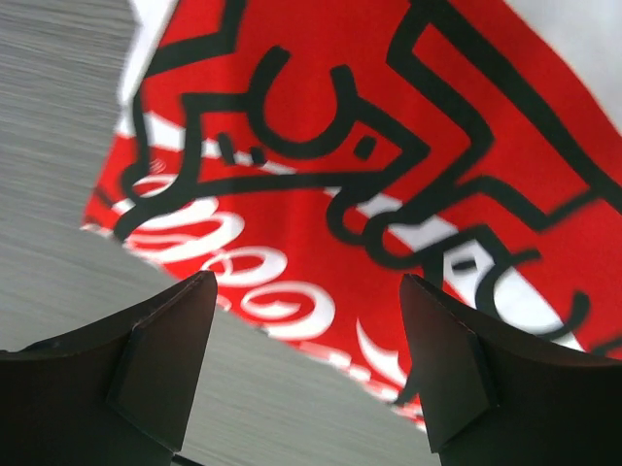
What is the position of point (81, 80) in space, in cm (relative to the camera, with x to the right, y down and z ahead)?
(-12.3, -8.1, 19.9)

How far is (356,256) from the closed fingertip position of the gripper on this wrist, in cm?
2.6

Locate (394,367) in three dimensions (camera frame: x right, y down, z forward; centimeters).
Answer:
(3.8, 6.3, 17.8)

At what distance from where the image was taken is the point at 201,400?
327 mm

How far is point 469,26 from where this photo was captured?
0.122 metres

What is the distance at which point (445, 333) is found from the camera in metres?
0.097

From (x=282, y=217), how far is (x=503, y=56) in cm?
9.9

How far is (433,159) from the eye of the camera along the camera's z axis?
0.144m

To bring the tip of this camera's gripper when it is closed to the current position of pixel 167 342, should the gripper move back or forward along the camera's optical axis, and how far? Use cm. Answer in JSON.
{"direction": "back", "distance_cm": 5.0}

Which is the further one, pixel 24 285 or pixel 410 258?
pixel 24 285

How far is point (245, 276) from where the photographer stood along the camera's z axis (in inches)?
6.82

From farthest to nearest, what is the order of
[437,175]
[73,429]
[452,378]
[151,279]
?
1. [151,279]
2. [437,175]
3. [452,378]
4. [73,429]

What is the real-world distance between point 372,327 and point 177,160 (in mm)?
111

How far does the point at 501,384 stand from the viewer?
0.069 metres

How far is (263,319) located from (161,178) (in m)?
0.079

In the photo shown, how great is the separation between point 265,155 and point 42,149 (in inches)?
6.61

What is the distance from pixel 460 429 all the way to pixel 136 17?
0.205 metres

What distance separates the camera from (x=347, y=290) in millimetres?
168

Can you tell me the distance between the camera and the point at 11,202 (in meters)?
0.264

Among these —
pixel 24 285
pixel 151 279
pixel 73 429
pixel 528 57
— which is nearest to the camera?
pixel 73 429

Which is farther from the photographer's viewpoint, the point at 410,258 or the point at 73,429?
the point at 410,258

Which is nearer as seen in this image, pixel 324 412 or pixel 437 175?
pixel 437 175

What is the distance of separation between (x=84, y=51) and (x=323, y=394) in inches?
10.14

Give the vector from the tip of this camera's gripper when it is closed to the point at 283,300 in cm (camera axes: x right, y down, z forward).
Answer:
(-1.1, 1.3, 2.6)

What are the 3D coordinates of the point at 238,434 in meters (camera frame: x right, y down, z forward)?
(-0.066, 0.181, 0.339)

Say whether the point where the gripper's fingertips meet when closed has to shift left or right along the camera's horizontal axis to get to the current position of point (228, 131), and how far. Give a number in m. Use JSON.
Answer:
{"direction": "left", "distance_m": 0.030}

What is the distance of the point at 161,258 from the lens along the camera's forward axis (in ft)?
0.590
